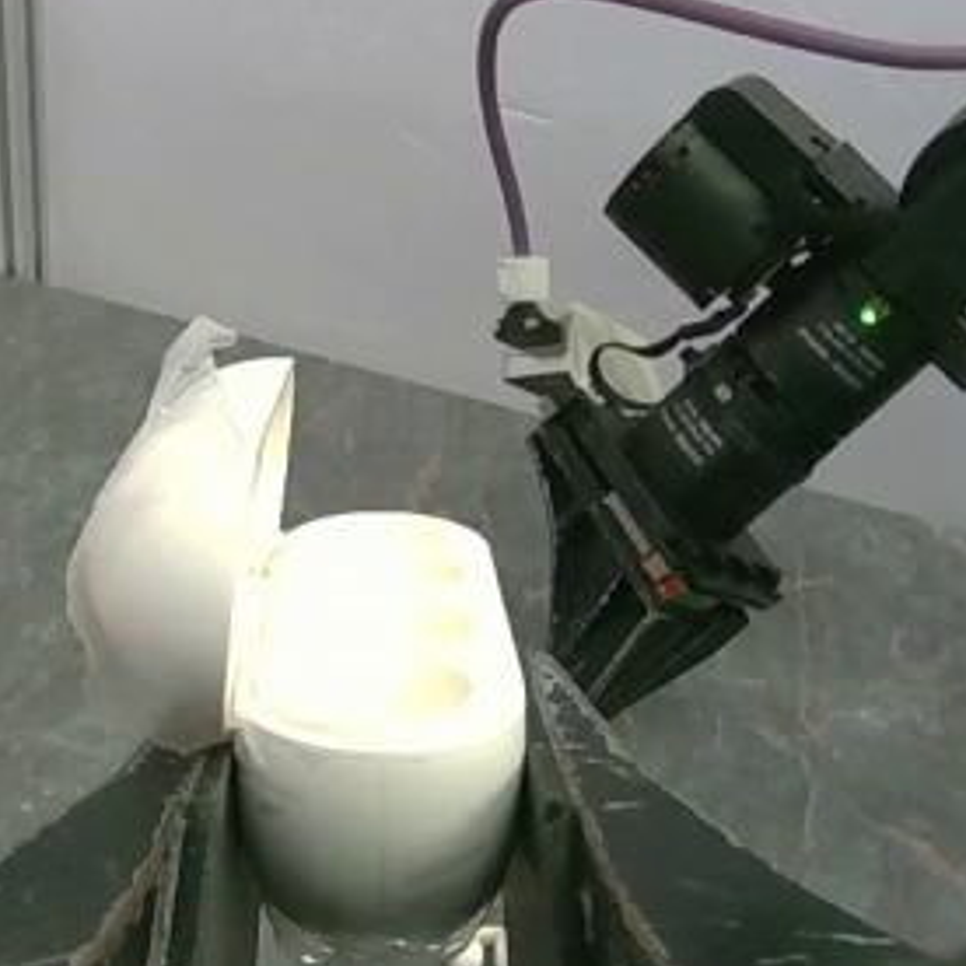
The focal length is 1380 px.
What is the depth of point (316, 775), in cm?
10.3
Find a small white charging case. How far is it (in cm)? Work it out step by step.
Pixel: (341, 649)
Endpoints: (113, 480), (509, 840)
Size in the image = sqrt((509 - 113)**2 + (840 - 480)**2) = 535 px
True size ~ 4.3 cm
Depth = focal length * true size / size in the image = 1380 * 4.3 / 535 = 11.1 cm
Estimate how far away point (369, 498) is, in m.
0.726
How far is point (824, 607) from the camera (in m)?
0.666
